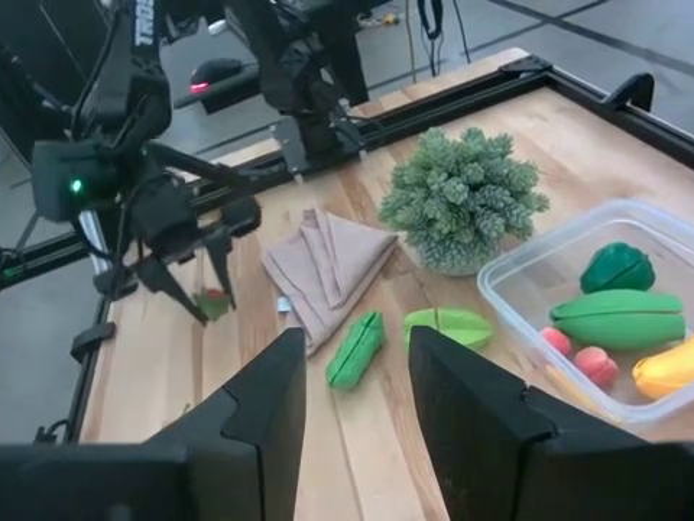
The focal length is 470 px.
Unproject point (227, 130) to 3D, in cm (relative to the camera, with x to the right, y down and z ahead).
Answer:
(-80.9, -87.4, 312.7)

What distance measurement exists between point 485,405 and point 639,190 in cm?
56.8

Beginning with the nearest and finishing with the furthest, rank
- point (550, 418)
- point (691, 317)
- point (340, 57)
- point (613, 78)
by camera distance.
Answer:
point (550, 418)
point (691, 317)
point (340, 57)
point (613, 78)

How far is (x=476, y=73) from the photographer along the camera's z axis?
2.736 feet

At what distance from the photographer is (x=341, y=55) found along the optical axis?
3.492 ft

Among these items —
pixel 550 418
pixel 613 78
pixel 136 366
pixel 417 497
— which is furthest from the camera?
pixel 613 78

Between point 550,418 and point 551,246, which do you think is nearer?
point 550,418

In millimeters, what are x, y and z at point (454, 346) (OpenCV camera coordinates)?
(21, 17, 95)

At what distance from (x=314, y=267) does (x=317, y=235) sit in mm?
53

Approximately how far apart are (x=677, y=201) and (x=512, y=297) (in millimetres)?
211

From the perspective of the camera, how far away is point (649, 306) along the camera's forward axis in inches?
14.73

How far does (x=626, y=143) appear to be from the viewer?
60.6cm

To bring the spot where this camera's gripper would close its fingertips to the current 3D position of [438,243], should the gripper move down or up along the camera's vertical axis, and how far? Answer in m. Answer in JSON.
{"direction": "up", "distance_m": 0.035}

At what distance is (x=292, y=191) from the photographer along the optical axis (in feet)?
2.386

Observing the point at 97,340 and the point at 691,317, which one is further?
the point at 97,340

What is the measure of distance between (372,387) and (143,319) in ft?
1.079

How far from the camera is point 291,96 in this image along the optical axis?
25.87 inches

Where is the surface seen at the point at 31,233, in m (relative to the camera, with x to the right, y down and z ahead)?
(-1.971, -0.168, 2.781)

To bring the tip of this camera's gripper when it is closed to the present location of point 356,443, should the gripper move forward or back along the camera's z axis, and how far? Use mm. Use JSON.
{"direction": "forward", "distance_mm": 291}

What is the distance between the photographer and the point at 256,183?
74.5 cm

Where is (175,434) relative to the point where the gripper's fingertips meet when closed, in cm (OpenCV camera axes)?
(-2.5, 0.3, -5.0)

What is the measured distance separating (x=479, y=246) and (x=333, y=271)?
167 mm

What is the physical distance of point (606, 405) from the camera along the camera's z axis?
1.011 feet

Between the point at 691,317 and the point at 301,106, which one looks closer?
the point at 691,317

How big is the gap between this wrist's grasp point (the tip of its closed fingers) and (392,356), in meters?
0.358

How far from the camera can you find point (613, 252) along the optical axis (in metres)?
0.425

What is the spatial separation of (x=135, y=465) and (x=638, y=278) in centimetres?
46.0
